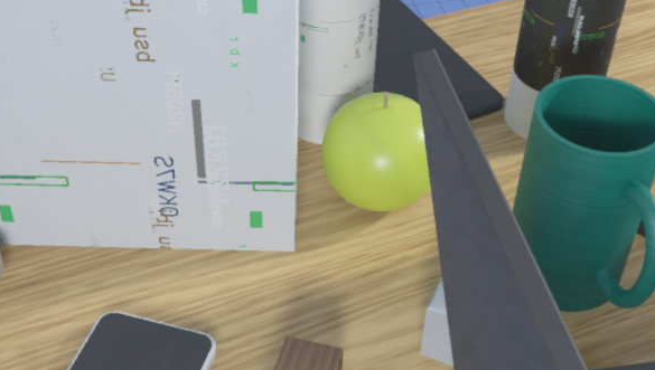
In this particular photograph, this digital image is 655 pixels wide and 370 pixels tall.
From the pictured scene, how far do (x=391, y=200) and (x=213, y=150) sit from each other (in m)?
0.114

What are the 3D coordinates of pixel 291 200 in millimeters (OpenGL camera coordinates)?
(-20, -9, -557)

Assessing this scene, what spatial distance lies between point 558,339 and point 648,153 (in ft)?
0.824

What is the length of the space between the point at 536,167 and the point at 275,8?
156mm

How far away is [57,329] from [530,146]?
0.270m

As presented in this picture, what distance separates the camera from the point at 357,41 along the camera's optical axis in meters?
0.613

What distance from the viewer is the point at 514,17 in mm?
783

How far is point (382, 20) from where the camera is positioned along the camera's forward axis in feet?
2.493

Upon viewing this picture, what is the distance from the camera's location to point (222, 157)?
0.536 meters

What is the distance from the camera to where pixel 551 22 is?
60.9cm

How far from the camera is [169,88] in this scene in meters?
0.506

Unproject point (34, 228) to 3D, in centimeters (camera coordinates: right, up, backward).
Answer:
(-17.0, -2.5, -57.3)

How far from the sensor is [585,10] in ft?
1.956

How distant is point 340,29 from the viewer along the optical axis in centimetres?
60.1

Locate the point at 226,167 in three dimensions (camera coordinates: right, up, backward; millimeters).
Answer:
(-55, 10, -541)

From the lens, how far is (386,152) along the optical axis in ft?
1.861
